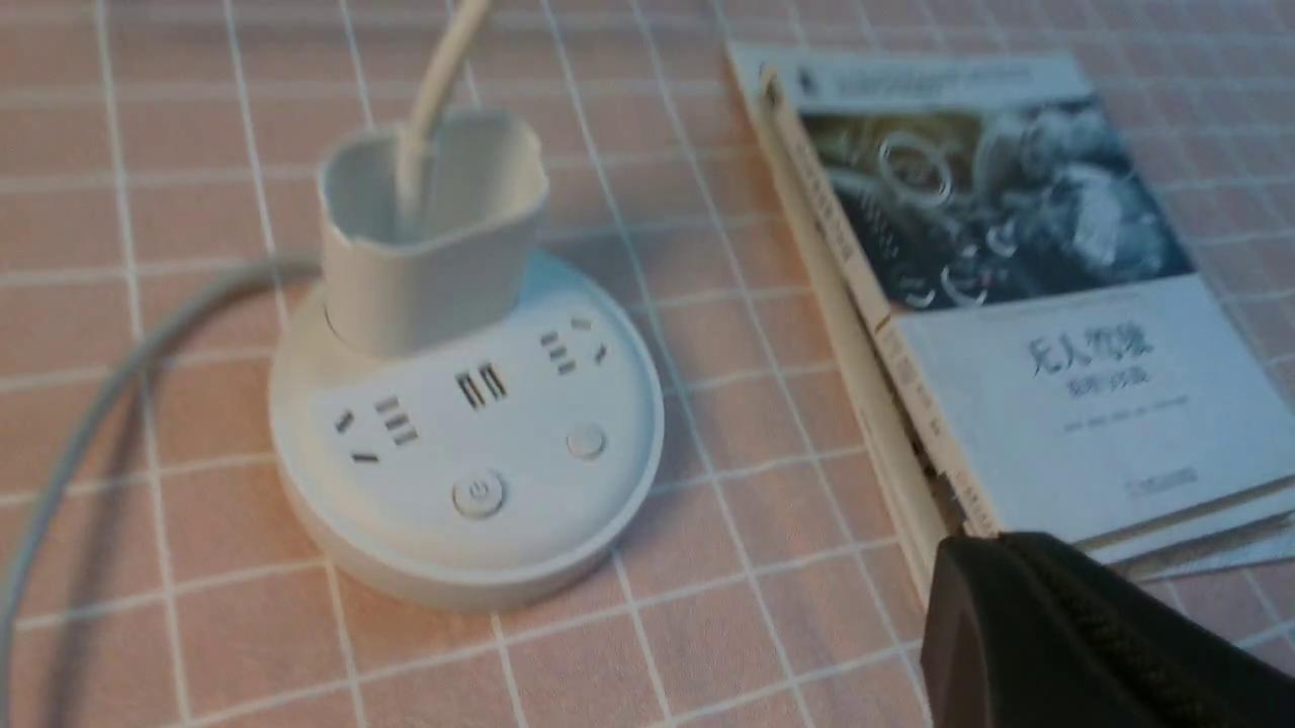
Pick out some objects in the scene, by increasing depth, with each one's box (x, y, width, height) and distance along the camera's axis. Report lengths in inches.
- white round power strip: [269, 254, 395, 356], 11.9 in
- white plug: [269, 110, 395, 500], 12.1 in
- book: [731, 47, 564, 515], 13.6 in
- book: [1117, 514, 178, 66], 15.2 in

